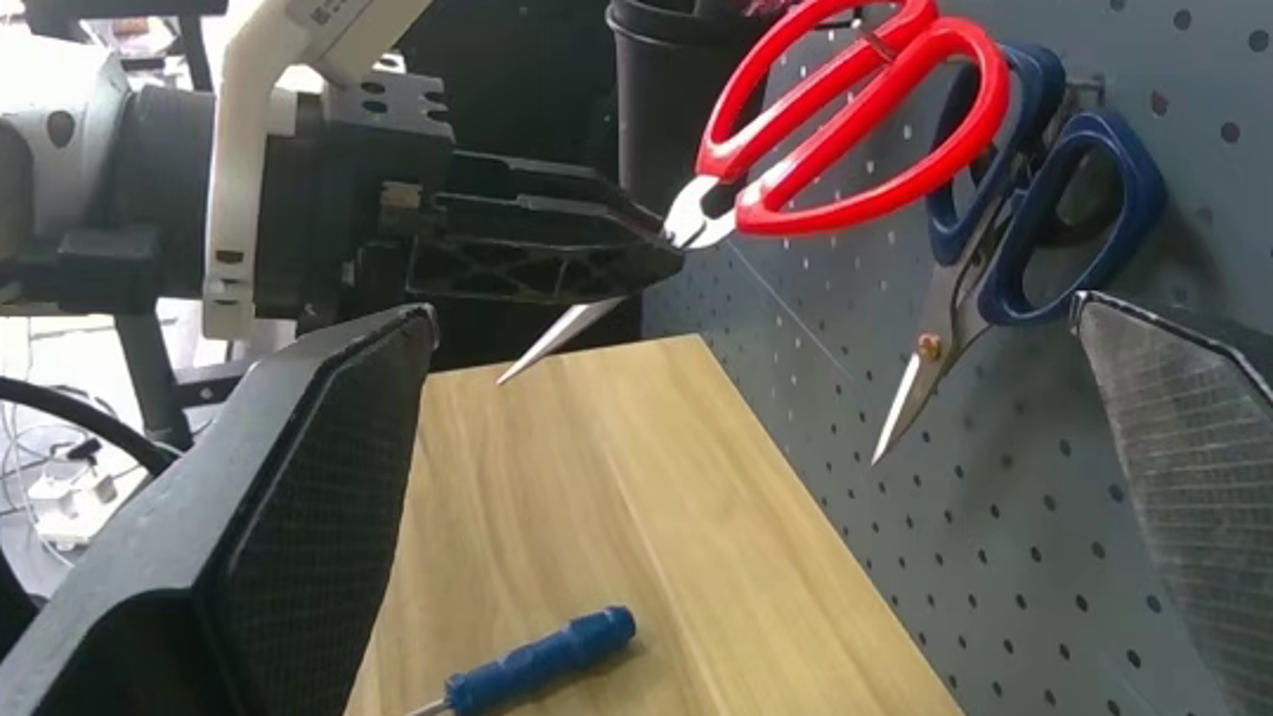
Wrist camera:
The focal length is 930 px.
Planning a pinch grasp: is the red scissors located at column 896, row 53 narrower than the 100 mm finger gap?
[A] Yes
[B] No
A

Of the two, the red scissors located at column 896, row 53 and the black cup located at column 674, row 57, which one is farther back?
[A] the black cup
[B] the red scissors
A

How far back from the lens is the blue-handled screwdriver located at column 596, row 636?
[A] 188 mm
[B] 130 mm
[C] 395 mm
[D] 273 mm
C

